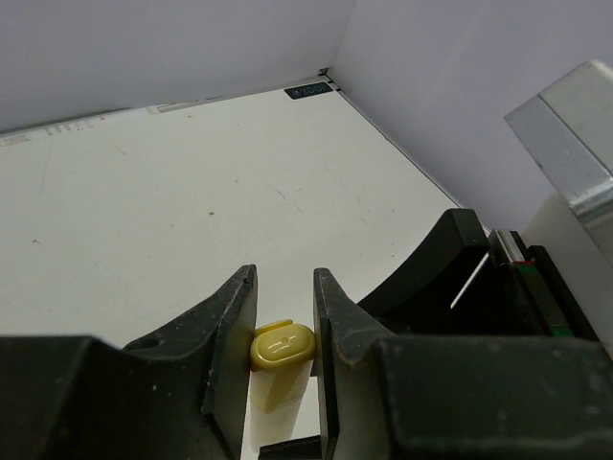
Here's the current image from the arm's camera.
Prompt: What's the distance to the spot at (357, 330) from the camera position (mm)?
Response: 84 millimeters

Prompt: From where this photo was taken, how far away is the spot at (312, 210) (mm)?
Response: 567 millimeters

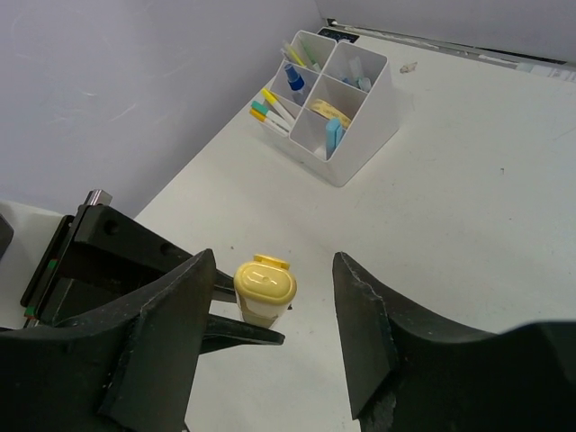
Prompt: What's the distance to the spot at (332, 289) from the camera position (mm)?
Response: 477 millimeters

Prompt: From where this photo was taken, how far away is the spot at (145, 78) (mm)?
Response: 648 millimeters

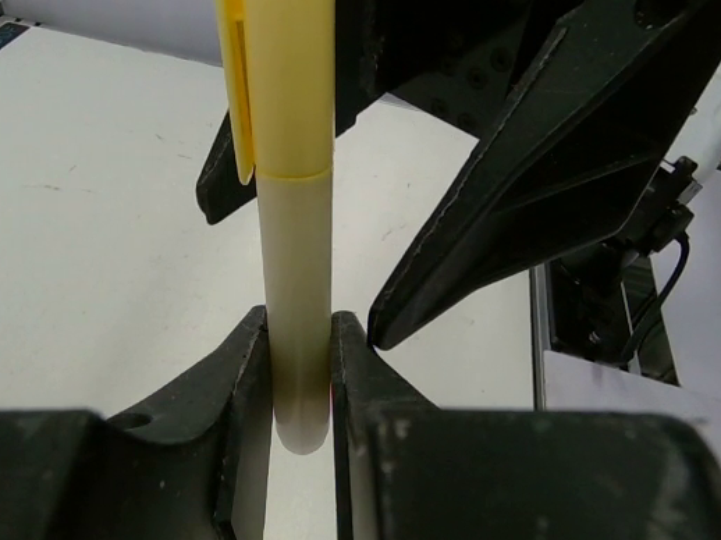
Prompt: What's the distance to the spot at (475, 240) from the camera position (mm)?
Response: 115 millimeters

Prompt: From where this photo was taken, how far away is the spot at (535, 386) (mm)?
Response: 460 millimeters

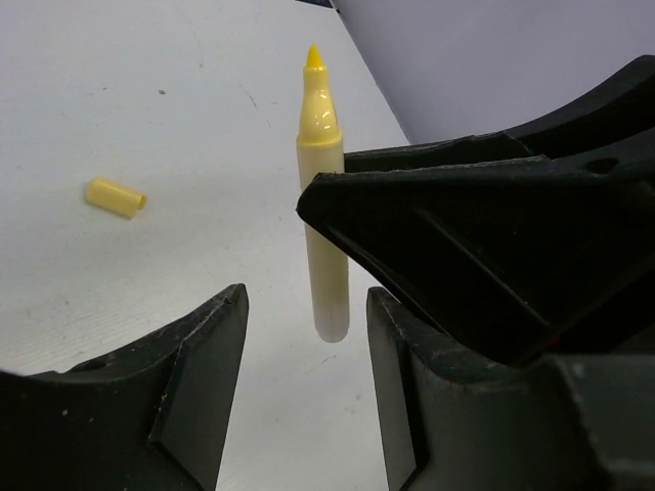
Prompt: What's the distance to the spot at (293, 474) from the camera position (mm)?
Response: 344 millimeters

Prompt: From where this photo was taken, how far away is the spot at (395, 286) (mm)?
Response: 125 millimeters

